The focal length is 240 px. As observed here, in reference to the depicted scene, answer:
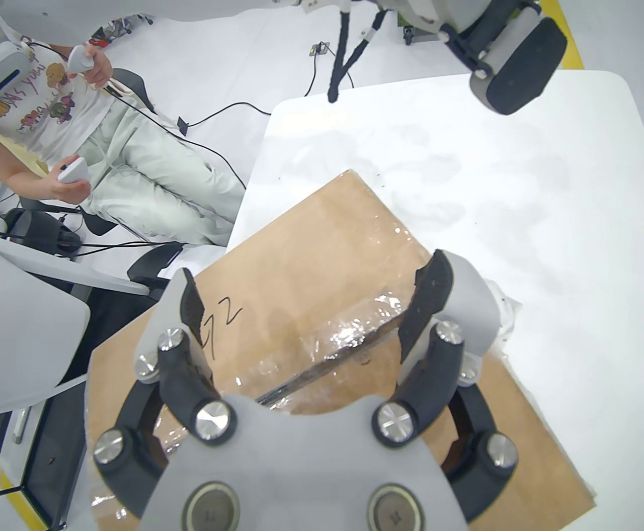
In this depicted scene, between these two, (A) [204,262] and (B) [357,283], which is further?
(A) [204,262]

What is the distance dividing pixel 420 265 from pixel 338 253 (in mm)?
53

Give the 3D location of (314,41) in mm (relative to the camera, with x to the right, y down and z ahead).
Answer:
(37, -1441, 1485)

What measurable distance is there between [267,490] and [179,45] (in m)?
3.187

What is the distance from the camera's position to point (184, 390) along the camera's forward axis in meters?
0.065

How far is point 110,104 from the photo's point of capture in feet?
2.237

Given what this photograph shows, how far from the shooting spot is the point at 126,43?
2686 mm

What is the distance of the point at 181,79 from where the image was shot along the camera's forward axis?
185.7cm

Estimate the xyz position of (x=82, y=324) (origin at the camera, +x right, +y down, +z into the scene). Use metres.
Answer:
(-0.346, 0.098, 0.349)

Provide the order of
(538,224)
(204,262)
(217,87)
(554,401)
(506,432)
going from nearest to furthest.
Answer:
(506,432)
(554,401)
(538,224)
(204,262)
(217,87)

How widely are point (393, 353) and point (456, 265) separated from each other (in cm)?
7.1

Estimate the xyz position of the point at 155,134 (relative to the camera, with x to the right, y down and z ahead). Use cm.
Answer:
(-47.6, -38.9, 71.3)

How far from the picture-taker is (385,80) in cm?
120.5

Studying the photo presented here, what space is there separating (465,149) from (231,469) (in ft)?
1.351

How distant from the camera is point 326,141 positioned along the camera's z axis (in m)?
0.414

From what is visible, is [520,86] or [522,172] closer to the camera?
[520,86]

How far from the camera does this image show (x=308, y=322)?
15.7cm

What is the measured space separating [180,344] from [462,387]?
92 mm

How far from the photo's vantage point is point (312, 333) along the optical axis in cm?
15.4

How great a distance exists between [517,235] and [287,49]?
194.5 cm

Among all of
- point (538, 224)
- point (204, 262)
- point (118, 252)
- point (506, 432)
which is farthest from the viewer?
point (118, 252)

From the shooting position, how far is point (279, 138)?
1.507 feet

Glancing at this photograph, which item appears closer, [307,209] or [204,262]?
[307,209]
